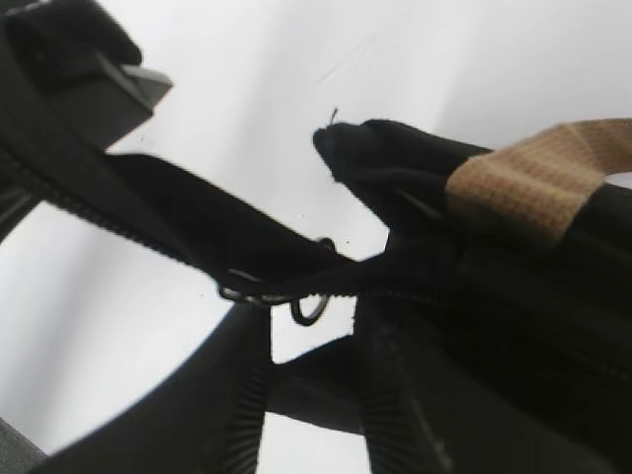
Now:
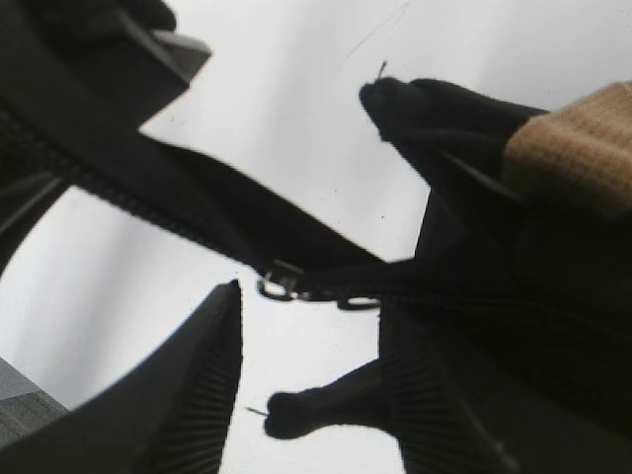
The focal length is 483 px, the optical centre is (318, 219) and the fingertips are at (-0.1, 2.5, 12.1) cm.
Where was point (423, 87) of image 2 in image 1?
[375, 127]
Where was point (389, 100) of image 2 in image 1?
[340, 144]
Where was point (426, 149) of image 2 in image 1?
[378, 188]
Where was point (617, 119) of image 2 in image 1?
[555, 160]
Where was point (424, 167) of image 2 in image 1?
[376, 206]
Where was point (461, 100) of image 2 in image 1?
[414, 139]
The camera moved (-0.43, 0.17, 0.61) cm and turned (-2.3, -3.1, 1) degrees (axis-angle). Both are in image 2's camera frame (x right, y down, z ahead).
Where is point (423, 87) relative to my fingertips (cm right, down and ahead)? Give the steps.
Match in image 1: (375, 127)
Lens distortion: small
Without the rotation = (375, 127) rotated by (2.3, 3.1, -1) degrees = (400, 105)
Parallax in x = 400 - 423 = -23 px
Pixels from centre = 400 - 318 = 82 px
Depth = (focal length × move right - pixels from centre × move ahead) / parallax = (483 × (-0.43) - 82 × 0.61) / (-23) = (-207.69 - 50.02) / (-23) = -257.71 / (-23) = 11.2 cm
Right of the camera = (x - centre x) × depth / focal length = (423 - 318) × 11.2 / 483 = 2.4 cm
Down from the camera = (y - centre y) × depth / focal length = (87 - 219) × 11.2 / 483 = -3.1 cm
Offset = (right, down, depth) - fingertips = (2.4, -3.1, 11.2) - (-0.1, 2.5, 12.1) = (2.5, -5.6, -0.9) cm
Between the fingers? no
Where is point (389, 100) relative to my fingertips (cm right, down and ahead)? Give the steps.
Match in image 1: (340, 144)
Lens distortion: small
Without the rotation = (340, 144) rotated by (2.3, 3.1, -1) degrees = (365, 123)
Parallax in x = 365 - 389 = -24 px
Pixels from centre = 365 - 318 = 47 px
Depth = (focal length × move right - pixels from centre × move ahead) / parallax = (483 × (-0.43) - 47 × 0.61) / (-24) = (-207.69 - 28.67) / (-24) = -236.36 / (-24) = 9.8 cm
Right of the camera = (x - centre x) × depth / focal length = (389 - 318) × 9.8 / 483 = 1.4 cm
Down from the camera = (y - centre y) × depth / focal length = (100 - 219) × 9.8 / 483 = -2.4 cm
Offset = (right, down, depth) - fingertips = (1.4, -2.4, 9.8) - (-0.1, 2.5, 12.1) = (1.5, -4.9, -2.3) cm
Between the fingers? no
